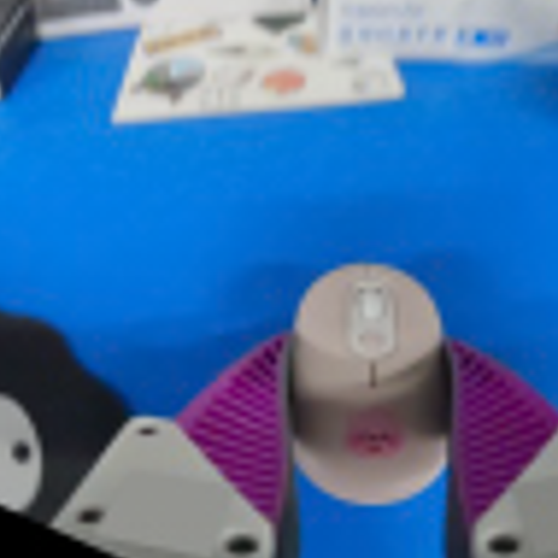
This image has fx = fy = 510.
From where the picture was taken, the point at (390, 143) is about 12.4 in away.
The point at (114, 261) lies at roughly 11.1 in from the camera.
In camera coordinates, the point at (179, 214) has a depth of 11.6 in.
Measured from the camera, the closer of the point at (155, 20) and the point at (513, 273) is the point at (513, 273).
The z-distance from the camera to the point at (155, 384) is 9.5 in.
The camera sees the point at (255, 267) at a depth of 10.7 in.
